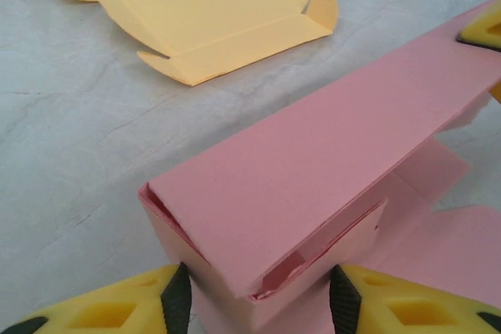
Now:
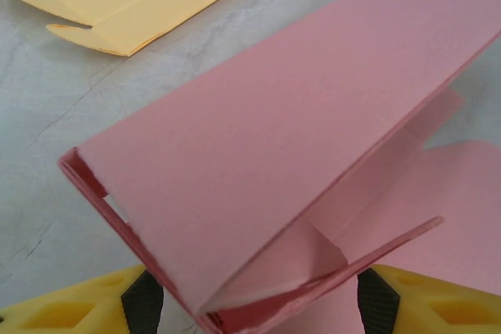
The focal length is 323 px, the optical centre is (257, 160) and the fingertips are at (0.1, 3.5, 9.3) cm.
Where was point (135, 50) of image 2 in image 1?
[198, 82]
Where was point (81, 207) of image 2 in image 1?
[127, 197]
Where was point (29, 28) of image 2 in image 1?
[123, 50]
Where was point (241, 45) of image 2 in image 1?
[285, 93]
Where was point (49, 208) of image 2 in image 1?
[102, 191]
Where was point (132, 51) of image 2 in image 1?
[195, 83]
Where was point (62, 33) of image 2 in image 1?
[147, 59]
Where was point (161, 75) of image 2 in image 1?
[214, 106]
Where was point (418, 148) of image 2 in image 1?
[427, 209]
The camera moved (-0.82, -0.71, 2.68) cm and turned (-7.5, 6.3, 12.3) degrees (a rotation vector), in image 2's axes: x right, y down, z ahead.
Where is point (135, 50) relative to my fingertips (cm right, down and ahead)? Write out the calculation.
In image 1: (198, 82)
Lens distortion: small
Without the rotation = (198, 82) rotated by (7.5, -6.3, -12.3) degrees = (136, 52)
Shift in y = 52 − 50 = 2 px, too small to triangulate
Depth by eye ≈ 19.4 cm
Right of the camera = (x − centre x) × depth ÷ focal length = (135 − 257) × 19.4 ÷ 323 = -7.3 cm
Down from the camera = (y − centre y) × depth ÷ focal length = (50 − 160) × 19.4 ÷ 323 = -6.6 cm
Offset = (right, down, depth) − fingertips = (-7.3, -6.6, 19.4) − (0.1, 3.5, 9.3) = (-7.4, -10.1, 10.1) cm
Between the fingers? no
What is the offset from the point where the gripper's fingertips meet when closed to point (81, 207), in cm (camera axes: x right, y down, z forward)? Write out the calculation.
In image 1: (127, 197)
Lens distortion: small
Without the rotation = (127, 197) rotated by (7.5, -6.3, -12.3) degrees = (93, 187)
Shift in y = 187 − 207 = -20 px
Pixels from centre = 187 − 160 = 27 px
Depth = (focal length × move down − pixels from centre × move ahead) ÷ shift = (323 × (-0.71) − 27 × 2.68) ÷ (-20) = (-229.33 − 72.36) ÷ (-20) = -301.69 ÷ (-20) = 15.1 cm
Right of the camera = (x − centre x) × depth ÷ focal length = (81 − 257) × 15.1 ÷ 323 = -8.2 cm
Down from the camera = (y − centre y) × depth ÷ focal length = (207 − 160) × 15.1 ÷ 323 = 2.2 cm
Offset = (right, down, depth) − fingertips = (-8.2, 2.2, 15.1) − (0.1, 3.5, 9.3) = (-8.3, -1.3, 5.8) cm
Between the fingers? no
